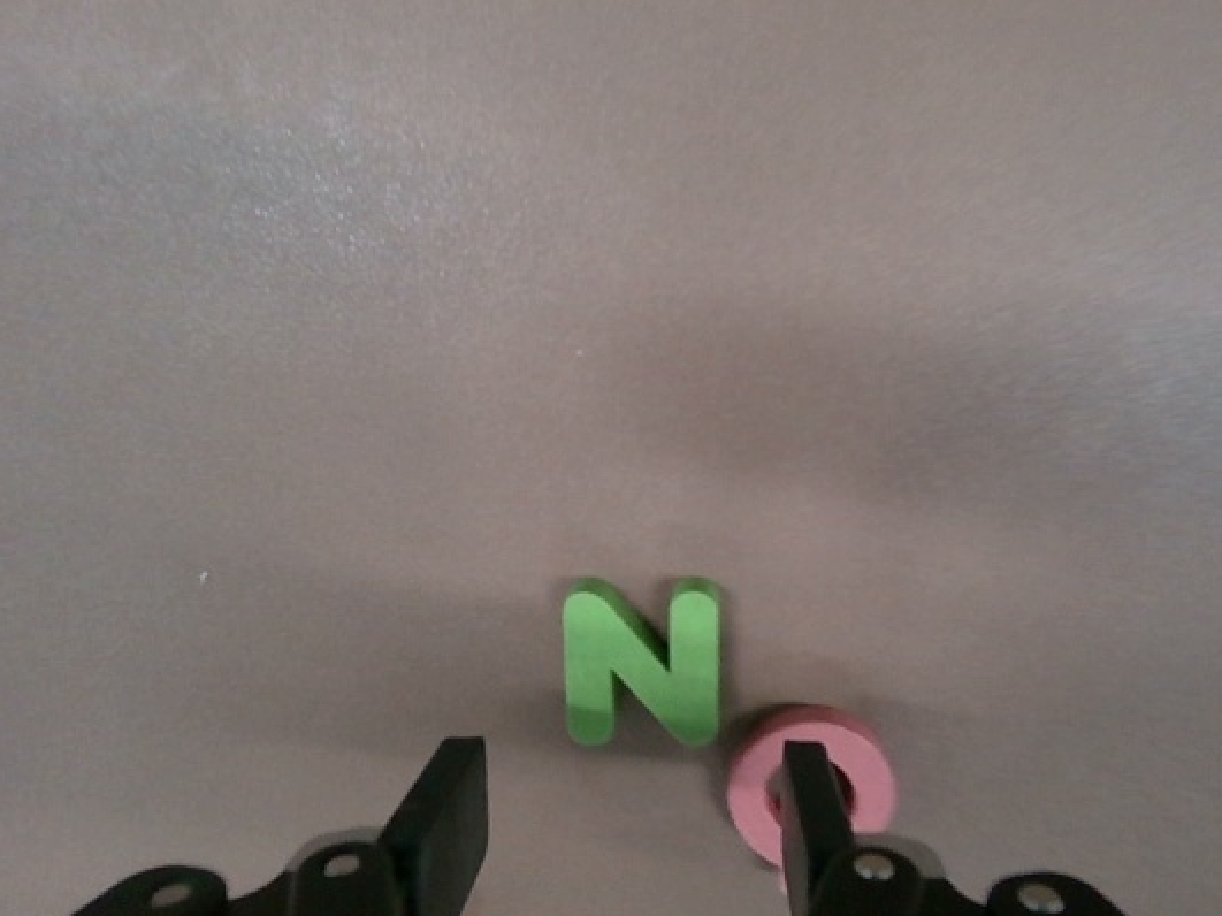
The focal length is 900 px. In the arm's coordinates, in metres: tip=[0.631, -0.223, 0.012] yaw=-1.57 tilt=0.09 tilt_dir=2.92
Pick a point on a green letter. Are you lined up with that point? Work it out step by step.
Green letter: pixel (615, 647)
Going straight down, the gripper lands at: (638, 761)
Gap right in the picture: about -0.003 m
Gap up in the picture: about 0.028 m
Picture right, in the arm's axes = (cos(yaw), sin(yaw)) = (cos(-1.57), sin(-1.57)) = (0.001, -1.000)
Picture up, in the arm's axes = (-sin(yaw), cos(yaw)) = (1.000, 0.001)
Move = gap right * picture right + gap up * picture up = -0.003 * (0.001, -1.000) + 0.028 * (1.000, 0.001) = (0.028, 0.003) m
Target = tip + move = (0.631, -0.223) + (0.028, 0.003) = (0.659, -0.220) m
Distance to move = sqrt(0.028^2 + 0.003^2) = 0.028 m
Lined up (within 0.02 m)? 0.028 >= 0.02, so no
